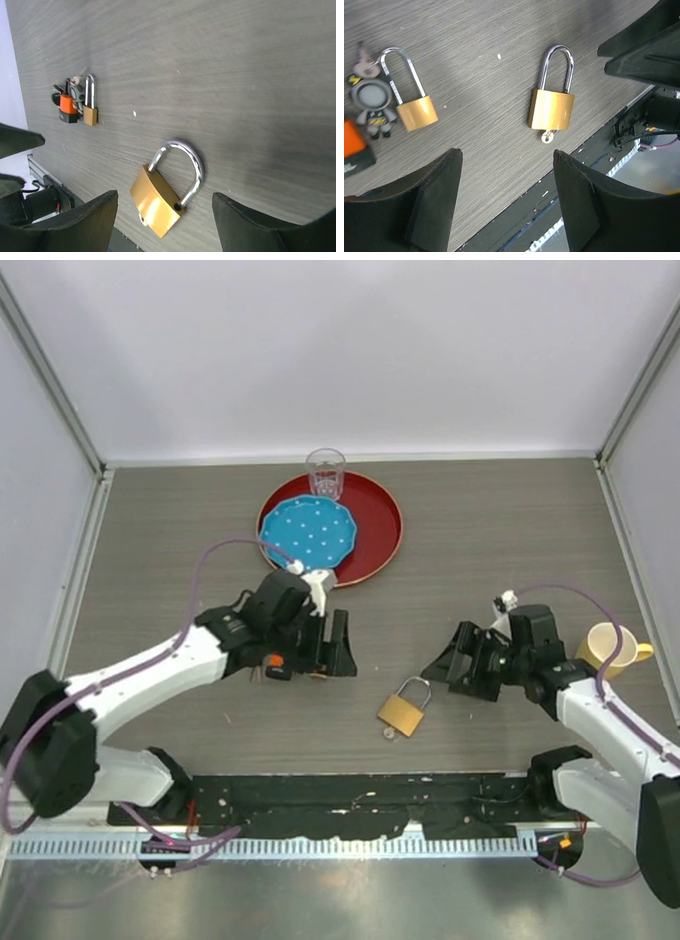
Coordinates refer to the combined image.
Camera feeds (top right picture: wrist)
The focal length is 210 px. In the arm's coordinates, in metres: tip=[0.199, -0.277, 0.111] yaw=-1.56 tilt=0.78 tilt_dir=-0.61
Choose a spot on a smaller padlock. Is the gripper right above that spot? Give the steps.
Smaller padlock: pixel (413, 110)
Spot straight below the gripper: (464, 124)
Offset right in the image ~ -0.052 m
Offset up in the image ~ 0.023 m
Image right, in the arm's axes = (cos(yaw), sin(yaw)) = (cos(-1.56), sin(-1.56)) = (0.011, -1.000)
Image up, in the arm's axes = (-sin(yaw), cos(yaw)) = (1.000, 0.011)
Move = offset right * image right + offset up * image up = -0.052 * (0.011, -1.000) + 0.023 * (1.000, 0.011) = (0.022, 0.052) m
Goal = tip + move = (0.199, -0.277) + (0.022, 0.052) = (0.221, -0.225) m
Length of the move = sqrt(0.022**2 + 0.052**2) = 0.056 m
Lined up (within 0.02 m)? 0.056 >= 0.02, so no
